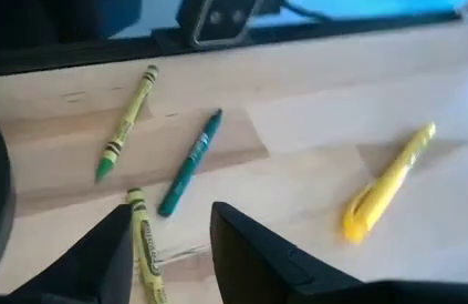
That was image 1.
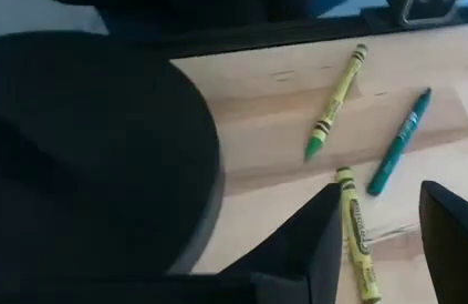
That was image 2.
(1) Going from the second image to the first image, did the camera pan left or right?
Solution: right
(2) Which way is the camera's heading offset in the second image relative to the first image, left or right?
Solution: left
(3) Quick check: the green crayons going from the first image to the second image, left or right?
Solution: right
